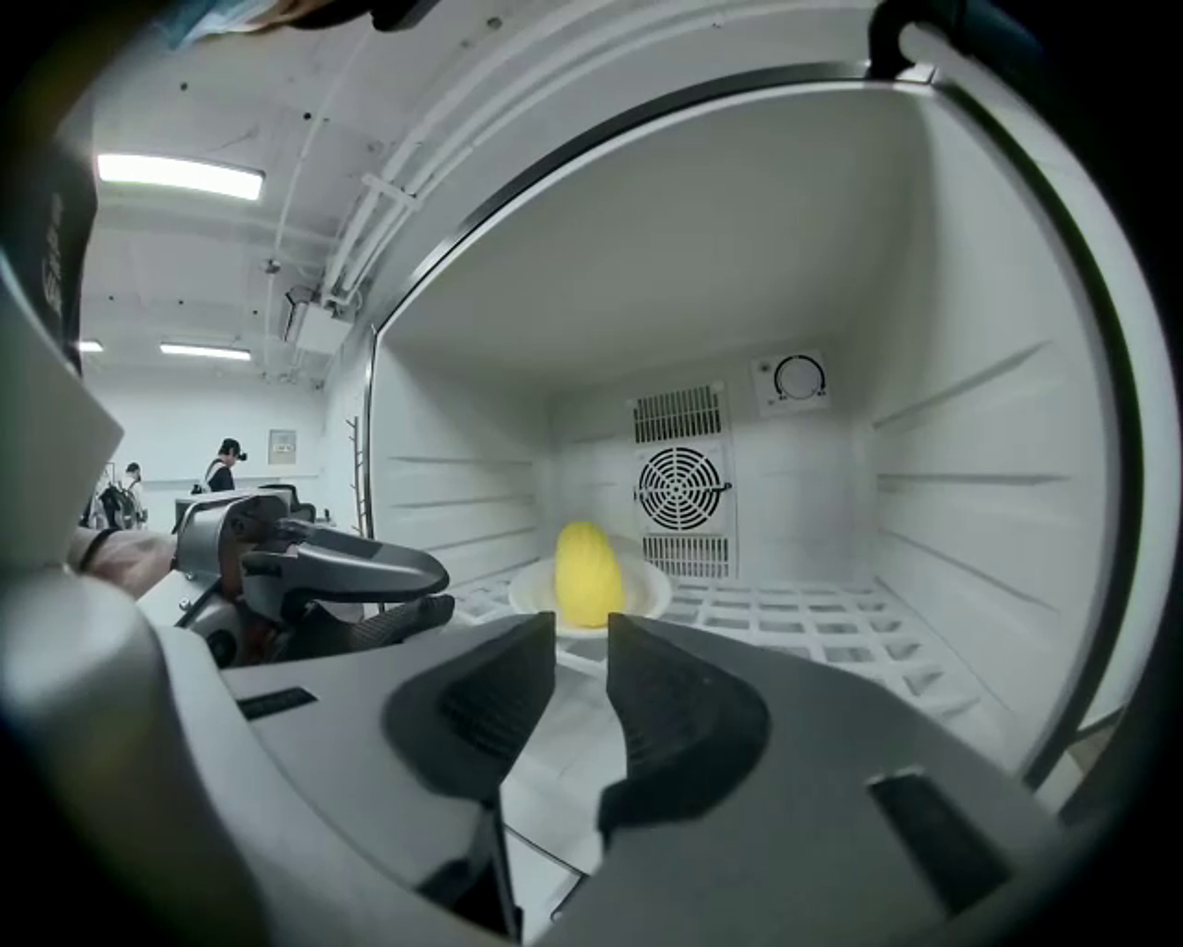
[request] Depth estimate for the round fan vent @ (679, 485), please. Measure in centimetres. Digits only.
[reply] 26.6
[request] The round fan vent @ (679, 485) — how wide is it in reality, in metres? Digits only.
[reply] 0.082
